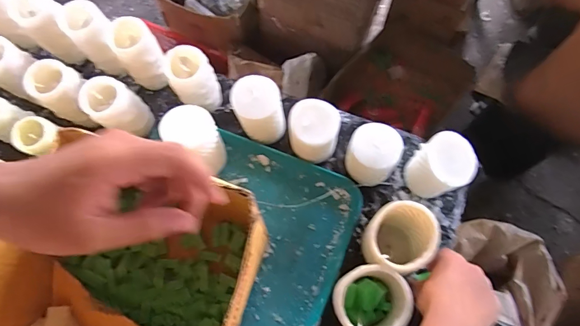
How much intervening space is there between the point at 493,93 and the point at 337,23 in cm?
49.8

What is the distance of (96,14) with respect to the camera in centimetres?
56.3

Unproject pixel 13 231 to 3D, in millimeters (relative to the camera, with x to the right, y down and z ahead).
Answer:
(-173, 43, 241)

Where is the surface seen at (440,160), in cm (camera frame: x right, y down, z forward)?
(20.2, -0.4, 48.6)

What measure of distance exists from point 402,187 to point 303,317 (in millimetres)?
248

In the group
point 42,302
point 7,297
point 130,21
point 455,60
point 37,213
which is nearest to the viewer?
point 37,213

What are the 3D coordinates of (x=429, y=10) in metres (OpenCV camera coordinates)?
(0.426, -0.465, 1.128)

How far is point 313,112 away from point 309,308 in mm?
273

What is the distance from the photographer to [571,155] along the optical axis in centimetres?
126.3

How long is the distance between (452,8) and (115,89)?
0.996m

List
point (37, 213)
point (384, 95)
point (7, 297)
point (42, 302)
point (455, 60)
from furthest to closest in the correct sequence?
1. point (384, 95)
2. point (455, 60)
3. point (42, 302)
4. point (7, 297)
5. point (37, 213)

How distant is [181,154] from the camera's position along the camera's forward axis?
0.253 metres

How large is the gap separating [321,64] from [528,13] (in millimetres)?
1016

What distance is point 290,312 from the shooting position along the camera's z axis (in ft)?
1.682

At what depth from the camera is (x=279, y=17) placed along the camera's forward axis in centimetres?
120.6

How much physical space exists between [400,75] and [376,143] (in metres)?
0.909

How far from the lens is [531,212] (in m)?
1.213

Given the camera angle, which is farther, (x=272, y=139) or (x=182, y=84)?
(x=272, y=139)

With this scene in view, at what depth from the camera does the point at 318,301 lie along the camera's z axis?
1.700ft

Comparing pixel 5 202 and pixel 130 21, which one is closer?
pixel 5 202

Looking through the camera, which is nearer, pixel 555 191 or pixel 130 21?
pixel 130 21

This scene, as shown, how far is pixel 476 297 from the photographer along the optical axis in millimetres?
399

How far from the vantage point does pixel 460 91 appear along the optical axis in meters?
1.284
